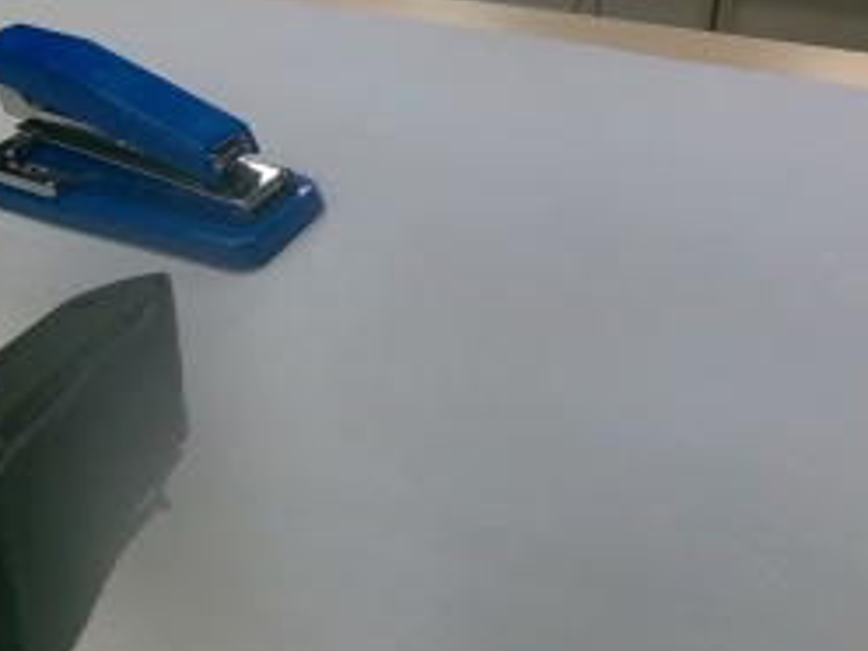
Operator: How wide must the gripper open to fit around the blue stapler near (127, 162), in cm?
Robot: The blue stapler near (127, 162) has a width of 5.8 cm.
